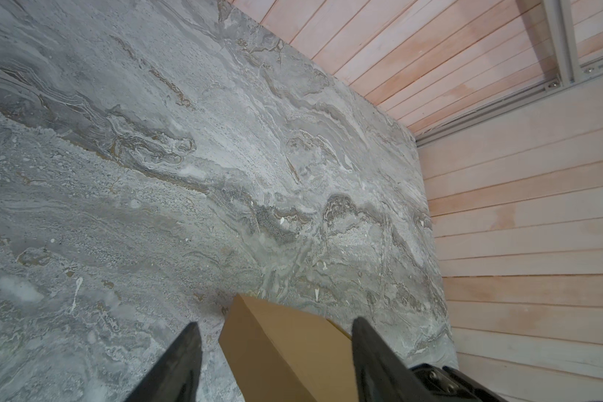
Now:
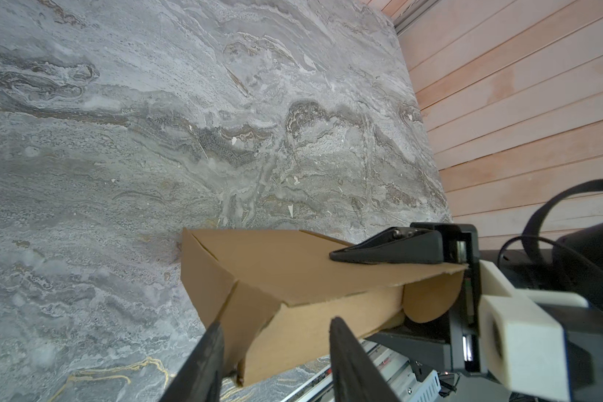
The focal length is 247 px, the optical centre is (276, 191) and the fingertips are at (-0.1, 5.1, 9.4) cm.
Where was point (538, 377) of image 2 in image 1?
out of view
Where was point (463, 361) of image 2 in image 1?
out of view
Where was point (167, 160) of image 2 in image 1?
[229, 228]
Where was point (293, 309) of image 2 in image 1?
out of view
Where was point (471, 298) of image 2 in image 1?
out of view
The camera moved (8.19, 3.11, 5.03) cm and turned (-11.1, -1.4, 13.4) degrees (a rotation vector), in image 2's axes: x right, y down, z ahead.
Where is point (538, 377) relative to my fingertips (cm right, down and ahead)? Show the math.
Match in image 1: out of view, so can't triangulate
Depth ≈ 10.4 cm
Right of the camera ≈ 11.1 cm
Down from the camera ≈ 7.3 cm
Offset = (right, down, depth) − fingertips = (11.1, 7.3, 10.4) − (-0.1, 5.1, 9.4) = (11.2, 2.2, 1.0) cm
Between the fingers? no
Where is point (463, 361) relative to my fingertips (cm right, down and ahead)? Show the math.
Match in image 1: out of view, so can't triangulate
Depth ≈ 17.6 cm
Right of the camera ≈ 13.4 cm
Down from the camera ≈ 11.3 cm
Offset = (right, down, depth) − fingertips = (13.4, 11.3, 17.6) − (-0.1, 5.1, 9.4) = (13.5, 6.2, 8.2) cm
Between the fingers? no
